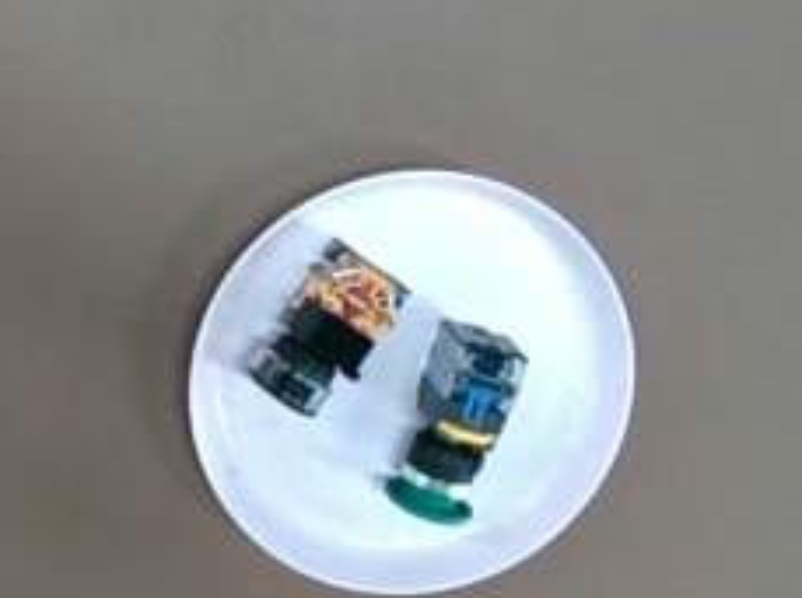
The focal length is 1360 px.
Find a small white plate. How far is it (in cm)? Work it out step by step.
Location: (478, 250)
Opposite edges: (190, 382), (632, 382)
Apparent span = 632 − 190 = 442 px
Physical span ≈ 18.8 cm
Depth = focal length × physical span / apparent span = 1360 × 18.8 / 442 = 57.8 cm
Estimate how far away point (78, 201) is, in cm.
55.3
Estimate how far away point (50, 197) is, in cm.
55.2
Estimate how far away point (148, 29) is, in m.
0.537
